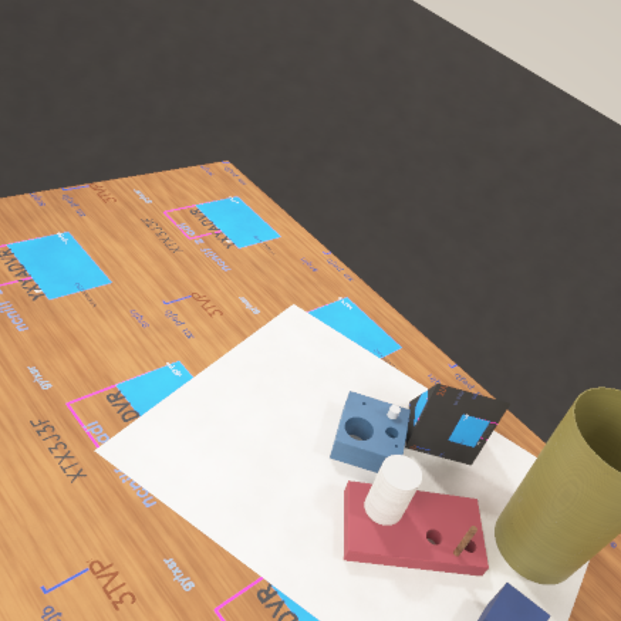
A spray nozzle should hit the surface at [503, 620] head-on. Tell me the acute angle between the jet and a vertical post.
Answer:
0 degrees
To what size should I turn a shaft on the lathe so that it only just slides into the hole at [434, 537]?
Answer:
19 mm
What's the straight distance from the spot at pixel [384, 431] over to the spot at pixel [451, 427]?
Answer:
79 mm
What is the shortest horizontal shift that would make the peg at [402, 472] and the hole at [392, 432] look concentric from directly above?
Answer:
96 mm
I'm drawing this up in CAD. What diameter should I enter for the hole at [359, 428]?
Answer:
35 mm
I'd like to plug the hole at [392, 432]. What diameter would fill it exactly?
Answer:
16 mm
